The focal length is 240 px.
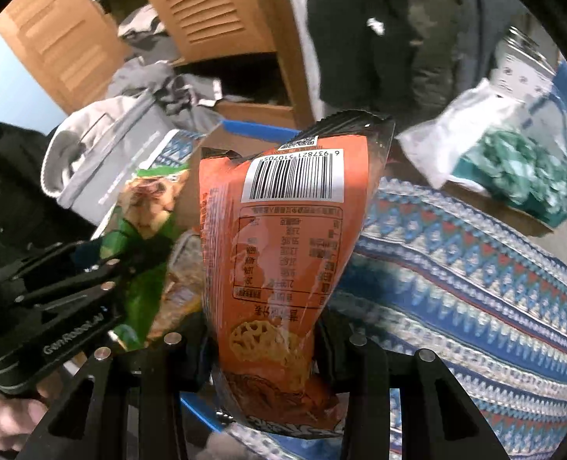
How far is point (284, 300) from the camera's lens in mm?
75

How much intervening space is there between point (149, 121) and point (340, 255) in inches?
23.30

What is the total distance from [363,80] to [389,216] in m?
0.313

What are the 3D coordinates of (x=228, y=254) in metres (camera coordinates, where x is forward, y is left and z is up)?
(0.082, 0.019, -0.009)

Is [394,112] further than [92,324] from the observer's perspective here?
Yes

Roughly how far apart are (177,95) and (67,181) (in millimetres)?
522

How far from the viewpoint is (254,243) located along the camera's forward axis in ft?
0.257

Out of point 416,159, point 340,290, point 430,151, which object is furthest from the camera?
point 416,159

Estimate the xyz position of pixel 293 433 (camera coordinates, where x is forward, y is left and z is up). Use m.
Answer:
(0.073, -0.006, -0.085)

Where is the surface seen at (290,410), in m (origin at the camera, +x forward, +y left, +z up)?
(0.072, -0.004, -0.069)

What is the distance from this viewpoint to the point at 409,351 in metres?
0.220

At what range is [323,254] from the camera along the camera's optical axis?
74 mm

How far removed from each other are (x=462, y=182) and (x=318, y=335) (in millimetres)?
430

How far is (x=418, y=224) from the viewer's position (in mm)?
274

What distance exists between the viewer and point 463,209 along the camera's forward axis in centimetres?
26.3

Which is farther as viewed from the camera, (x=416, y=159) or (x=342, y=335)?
(x=416, y=159)

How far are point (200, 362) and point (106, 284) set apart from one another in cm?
5.8

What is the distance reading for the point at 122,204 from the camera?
0.131 metres

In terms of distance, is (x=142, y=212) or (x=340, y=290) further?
(x=340, y=290)

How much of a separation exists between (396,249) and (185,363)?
0.267 meters

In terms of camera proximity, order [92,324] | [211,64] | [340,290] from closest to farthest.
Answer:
[92,324]
[340,290]
[211,64]

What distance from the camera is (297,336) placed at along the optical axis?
0.075 meters

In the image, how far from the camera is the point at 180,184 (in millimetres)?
143
